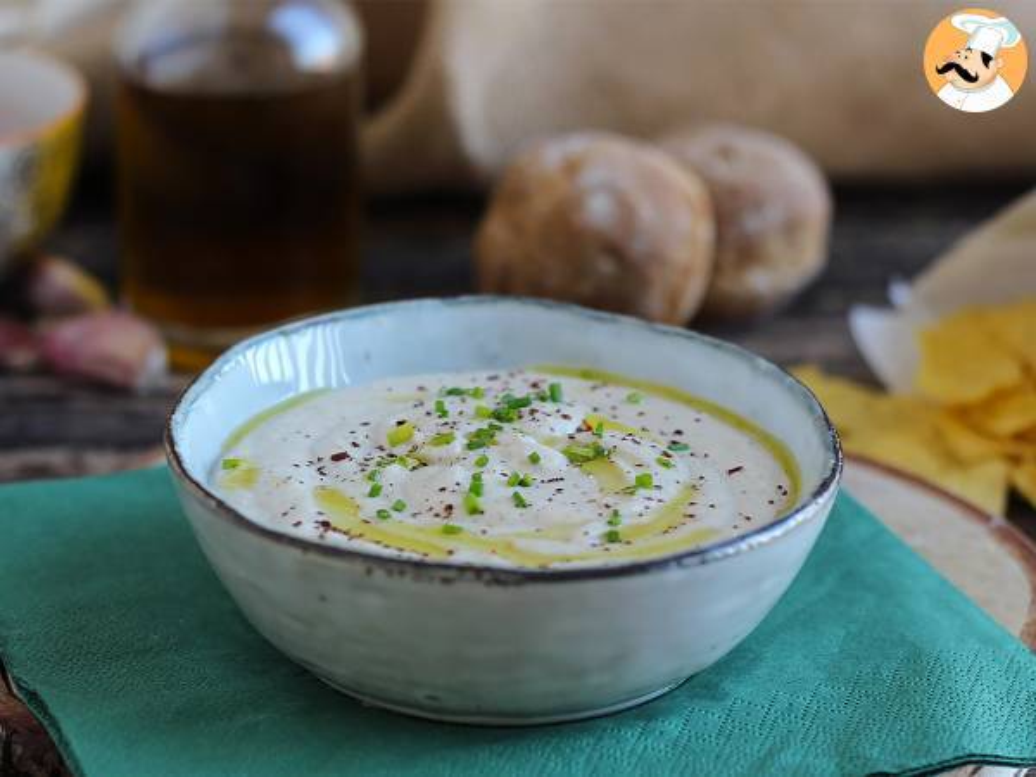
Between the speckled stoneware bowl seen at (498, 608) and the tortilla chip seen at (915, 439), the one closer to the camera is the speckled stoneware bowl.
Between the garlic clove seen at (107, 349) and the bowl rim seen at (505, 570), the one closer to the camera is the bowl rim.
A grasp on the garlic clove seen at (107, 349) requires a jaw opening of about 23 millimeters.
